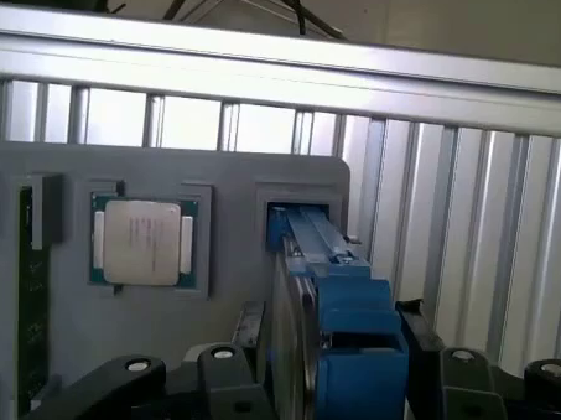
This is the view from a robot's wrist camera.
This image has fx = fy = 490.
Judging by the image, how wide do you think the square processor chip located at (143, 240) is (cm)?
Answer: approximately 4.9 centimeters
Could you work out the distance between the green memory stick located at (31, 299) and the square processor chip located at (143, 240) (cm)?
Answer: approximately 6.3 centimeters
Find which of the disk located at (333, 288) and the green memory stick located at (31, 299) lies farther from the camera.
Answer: the green memory stick
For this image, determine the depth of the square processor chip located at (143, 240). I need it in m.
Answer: approximately 0.241 meters
